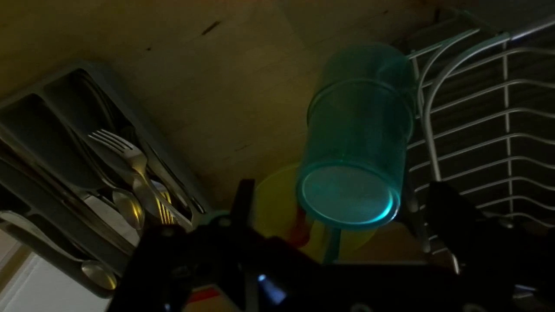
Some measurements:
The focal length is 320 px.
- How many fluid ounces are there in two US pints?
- Two US pints equal 32 US fluid ounces.
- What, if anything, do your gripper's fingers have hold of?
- Possibly the teal cup, but it's unclear
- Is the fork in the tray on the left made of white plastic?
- No, the fork looks like shiny metal.
- Is the spot at column 305, row 47 out past 100 mm from the camera?
- yes
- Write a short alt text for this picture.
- A dim wooden surface seen from above, with a tray of cutlery, a translucent teal cup and a wire rack.
